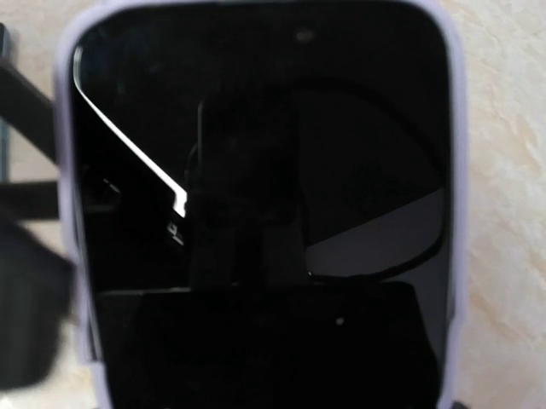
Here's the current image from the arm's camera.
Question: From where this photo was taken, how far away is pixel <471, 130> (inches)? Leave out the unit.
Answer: 10.9

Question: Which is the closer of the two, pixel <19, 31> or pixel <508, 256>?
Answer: pixel <508, 256>

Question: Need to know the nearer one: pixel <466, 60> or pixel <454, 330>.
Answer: pixel <454, 330>

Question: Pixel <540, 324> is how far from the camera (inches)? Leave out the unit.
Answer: 8.8

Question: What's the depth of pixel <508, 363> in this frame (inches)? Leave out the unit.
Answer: 8.4

